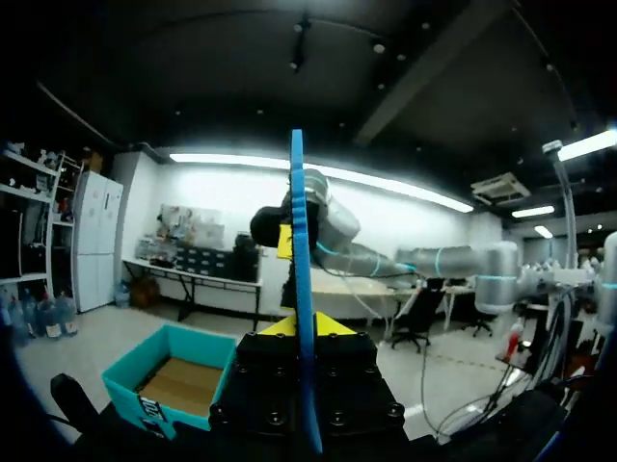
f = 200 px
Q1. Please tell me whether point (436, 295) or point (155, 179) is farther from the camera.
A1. Point (155, 179).

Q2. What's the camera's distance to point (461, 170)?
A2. 344 cm.

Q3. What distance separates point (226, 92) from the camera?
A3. 216 cm.

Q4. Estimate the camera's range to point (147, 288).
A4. 233 cm.

